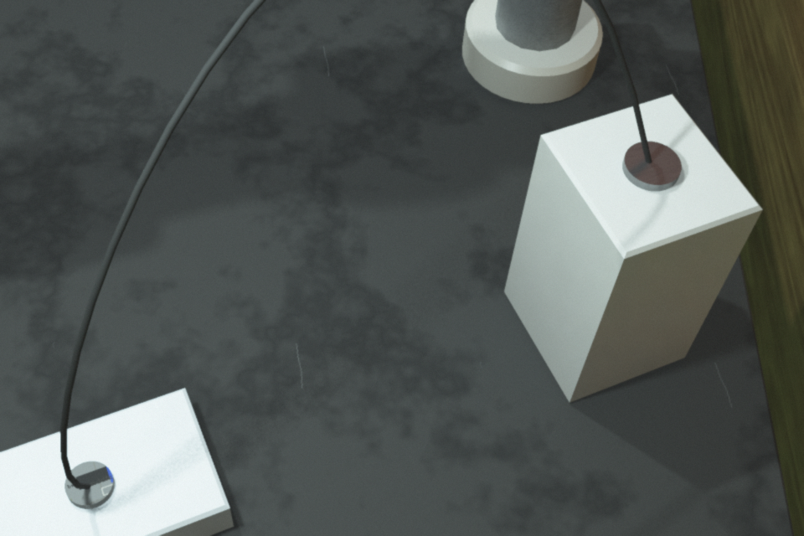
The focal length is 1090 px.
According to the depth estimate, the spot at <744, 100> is 125.6cm from the camera.
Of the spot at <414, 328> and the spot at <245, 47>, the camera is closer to the spot at <414, 328>.
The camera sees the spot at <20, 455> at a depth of 57.2cm.
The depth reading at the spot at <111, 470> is 57.0cm.
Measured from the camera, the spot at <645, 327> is 59.6cm away.
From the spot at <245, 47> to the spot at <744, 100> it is 68.9cm.
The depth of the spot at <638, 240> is 52.2cm.
